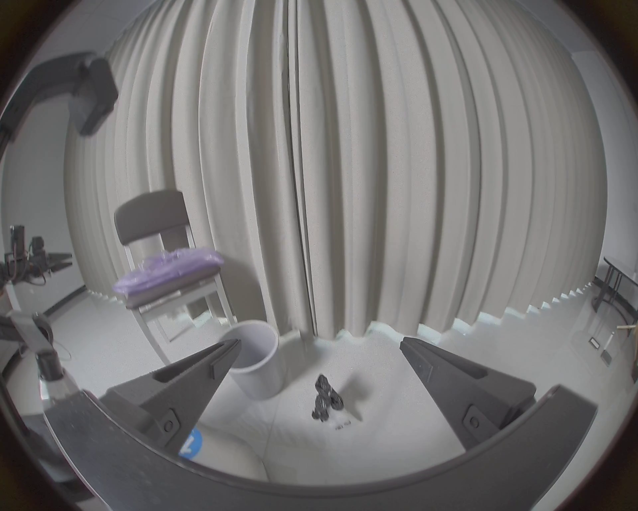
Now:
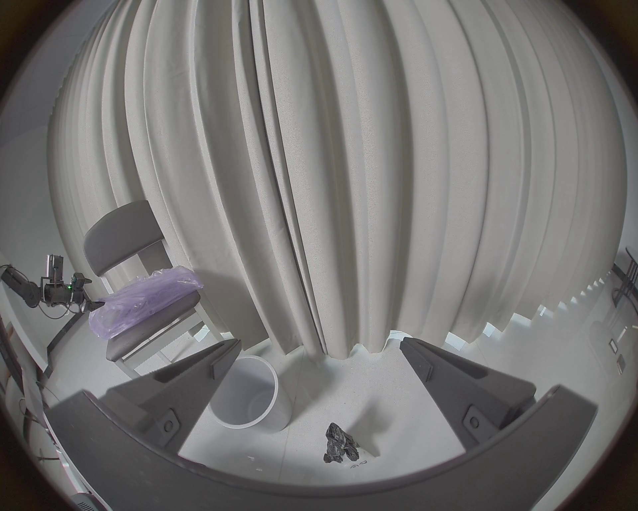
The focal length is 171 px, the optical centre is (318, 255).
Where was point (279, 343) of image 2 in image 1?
[277, 323]
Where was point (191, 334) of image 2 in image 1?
[192, 317]
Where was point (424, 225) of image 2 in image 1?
[394, 227]
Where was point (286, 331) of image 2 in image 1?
[284, 314]
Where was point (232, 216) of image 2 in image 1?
[259, 209]
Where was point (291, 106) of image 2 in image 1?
[310, 142]
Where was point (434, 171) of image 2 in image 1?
[400, 190]
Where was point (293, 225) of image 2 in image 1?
[302, 218]
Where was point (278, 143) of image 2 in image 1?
[299, 164]
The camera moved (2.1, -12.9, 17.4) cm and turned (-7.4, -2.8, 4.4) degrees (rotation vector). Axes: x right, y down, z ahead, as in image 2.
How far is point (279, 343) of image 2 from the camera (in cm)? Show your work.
Same point in image 1: (277, 323)
Lens distortion: too large to triangulate
Estimated depth ≈ 64.5 cm
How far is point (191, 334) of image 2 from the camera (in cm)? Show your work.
Same point in image 1: (192, 317)
Lens distortion: too large to triangulate
Estimated depth ≈ 81.3 cm
